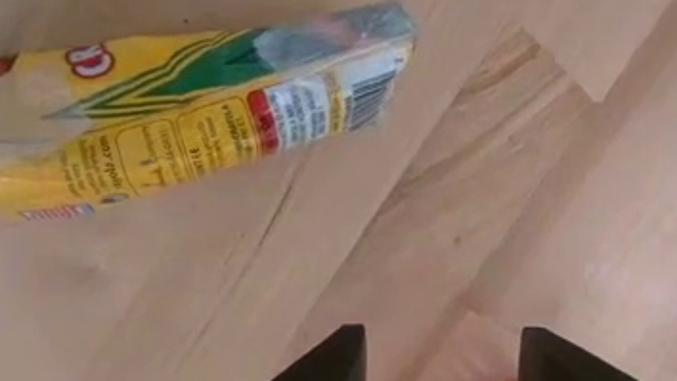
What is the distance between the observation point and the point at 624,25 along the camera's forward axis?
18.9 centimetres

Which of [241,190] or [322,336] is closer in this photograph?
[241,190]

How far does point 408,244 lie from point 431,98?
0.146 ft

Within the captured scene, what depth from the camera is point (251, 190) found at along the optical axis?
0.166m

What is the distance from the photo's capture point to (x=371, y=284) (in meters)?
0.189

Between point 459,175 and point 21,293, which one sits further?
point 459,175

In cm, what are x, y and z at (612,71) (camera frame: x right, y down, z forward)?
(8.8, -3.8, 19.3)

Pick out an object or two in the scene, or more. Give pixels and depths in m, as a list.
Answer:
- yellow crayon pack (153, 96): 0.126 m

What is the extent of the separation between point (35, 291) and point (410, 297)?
0.344 ft

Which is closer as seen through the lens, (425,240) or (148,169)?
(148,169)

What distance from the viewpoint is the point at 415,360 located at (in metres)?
0.206

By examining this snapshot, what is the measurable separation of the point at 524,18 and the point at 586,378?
0.124m

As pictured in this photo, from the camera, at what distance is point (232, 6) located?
0.150m

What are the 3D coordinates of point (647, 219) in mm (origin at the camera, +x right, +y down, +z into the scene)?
(116, 10, 222)

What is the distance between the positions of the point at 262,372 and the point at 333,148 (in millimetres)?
71

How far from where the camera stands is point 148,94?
0.126m

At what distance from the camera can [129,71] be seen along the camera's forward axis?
5.06 inches

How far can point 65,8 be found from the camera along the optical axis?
0.139 metres
